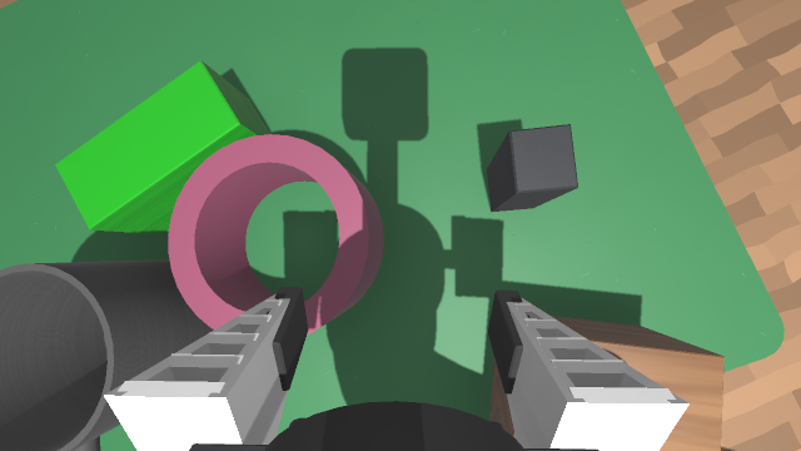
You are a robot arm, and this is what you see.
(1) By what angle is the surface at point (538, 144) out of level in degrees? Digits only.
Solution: 0
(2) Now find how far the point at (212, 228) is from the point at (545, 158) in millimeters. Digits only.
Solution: 172
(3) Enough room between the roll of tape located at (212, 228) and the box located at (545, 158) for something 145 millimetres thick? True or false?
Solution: false
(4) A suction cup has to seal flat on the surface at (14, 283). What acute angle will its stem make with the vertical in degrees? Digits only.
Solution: 90
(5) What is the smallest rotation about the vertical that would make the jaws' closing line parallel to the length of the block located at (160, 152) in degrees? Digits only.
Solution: 34
